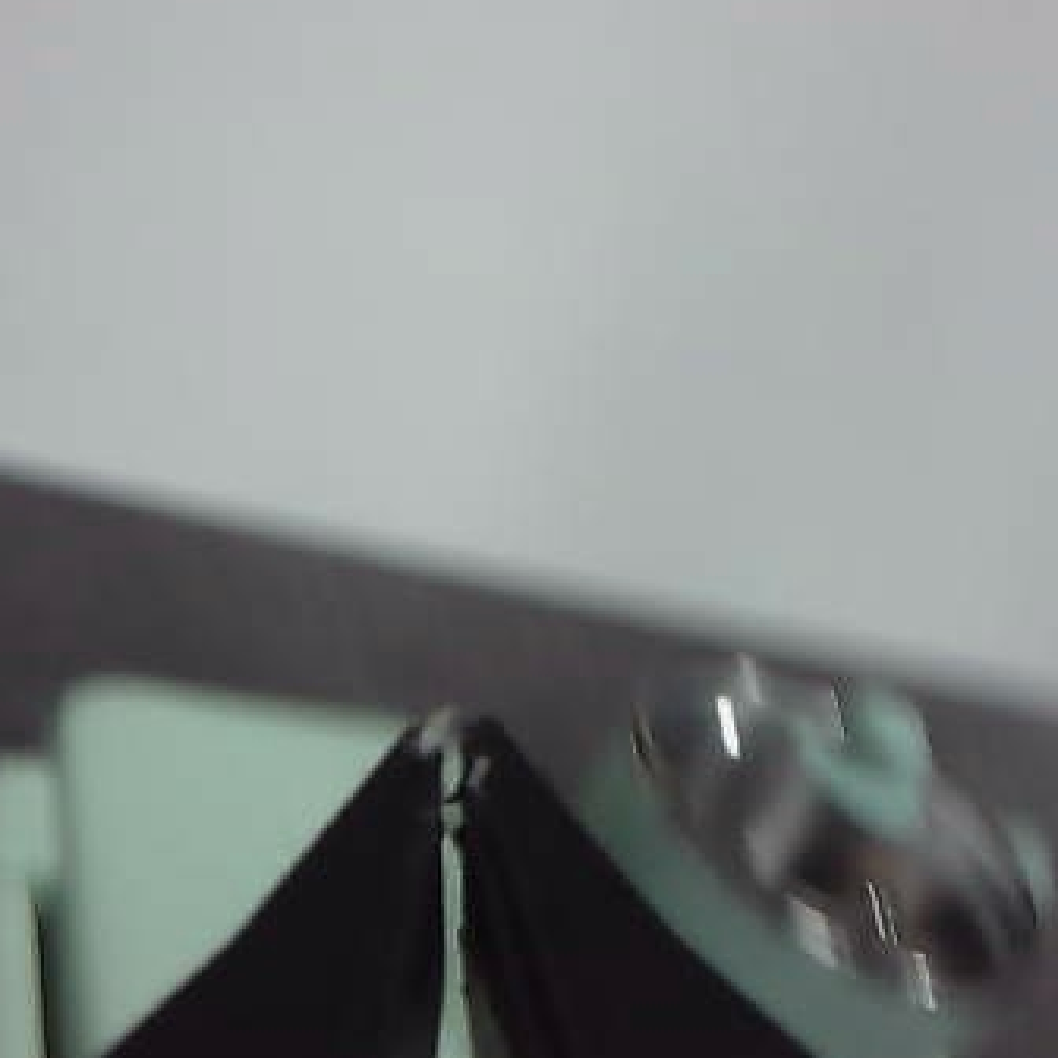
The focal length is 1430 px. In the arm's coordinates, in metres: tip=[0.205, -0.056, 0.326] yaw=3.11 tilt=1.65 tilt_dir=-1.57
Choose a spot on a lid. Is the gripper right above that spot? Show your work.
Lid: at (839, 839)
Where the gripper would land: below the image
Offset right in the image: about 0.204 m
Offset up in the image: about 0.333 m
Image right, in the arm's axes = (cos(yaw), sin(yaw)) = (cos(3.11), sin(3.11)) = (-1.000, 0.032)
Image up, in the arm's axes = (-sin(yaw), cos(yaw)) = (-0.032, -1.000)
Move = offset right * image right + offset up * image up = 0.204 * (-1.000, 0.032) + 0.333 * (-0.032, -1.000) = (-0.215, -0.326) m
Goal = tip + move = (0.205, -0.056) + (-0.215, -0.326) = (-0.010, -0.382) m
Length of the move = sqrt((-0.215)^2 + (-0.326)^2) = 0.391 m
Lined up (within 0.02 m)? 0.391 >= 0.02, so no
